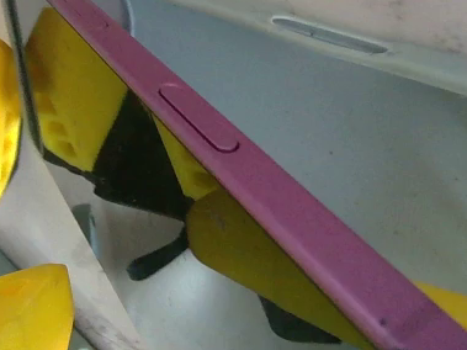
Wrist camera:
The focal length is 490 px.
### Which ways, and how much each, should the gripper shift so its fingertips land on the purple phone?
26 millimetres left, then 36 millimetres up, then 26 millimetres forward

